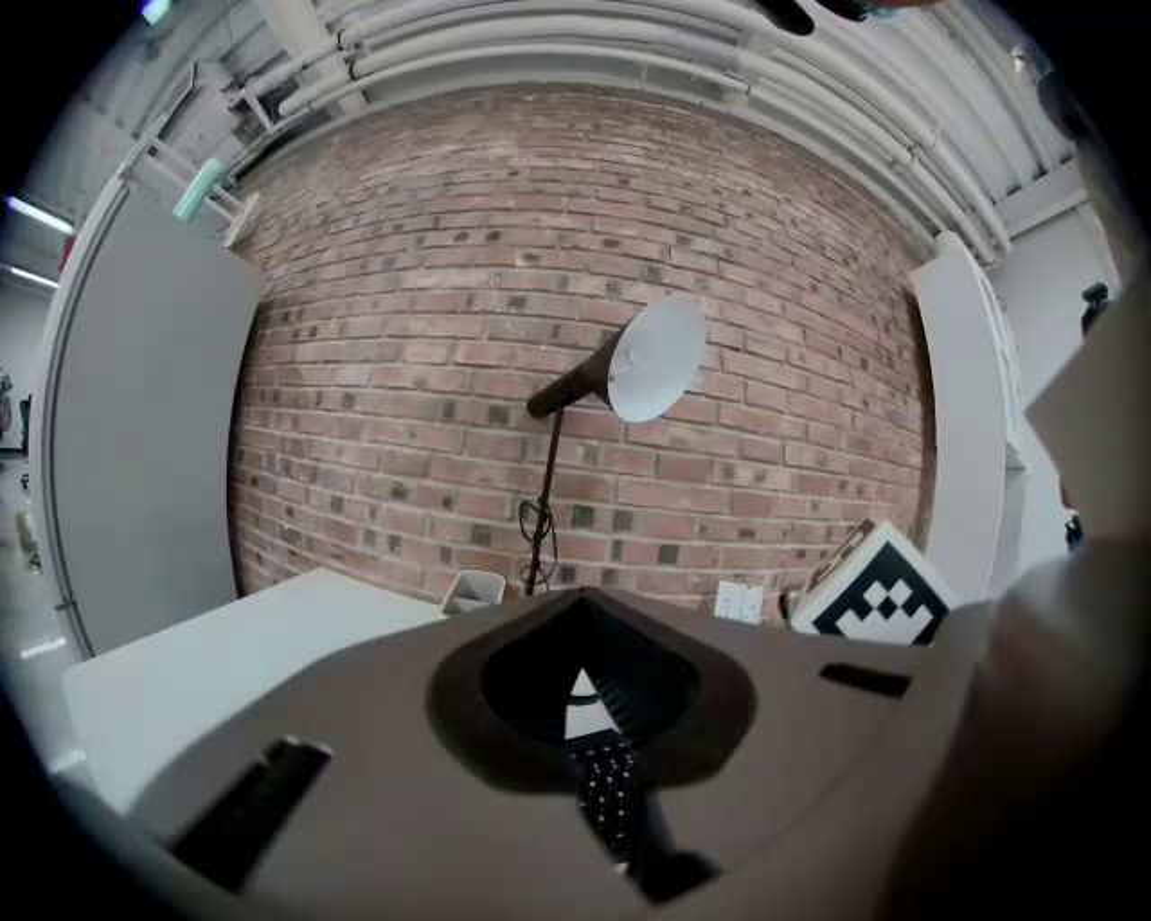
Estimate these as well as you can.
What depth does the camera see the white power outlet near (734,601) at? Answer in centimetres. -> 45.7
